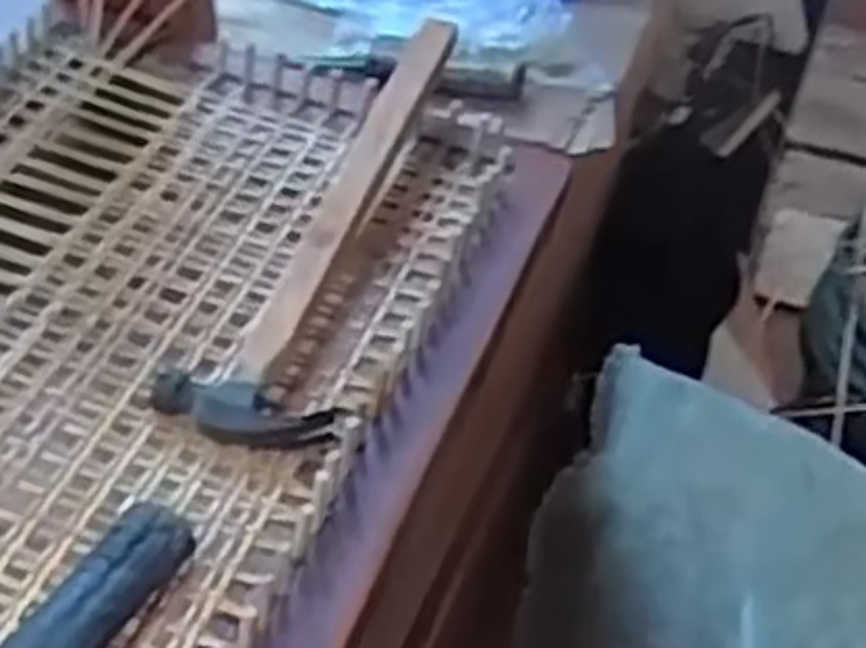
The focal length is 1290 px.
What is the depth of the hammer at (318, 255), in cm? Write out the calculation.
Opposite edges: (453, 29), (162, 413)
Real size across the view ≈ 20.1 cm
Size in pixels = √((453 - 162)² + (413 - 29)²) = 482 px
Depth = focal length · real size / size in pixels = 1290 · 20.1 / 482 = 53.8 cm
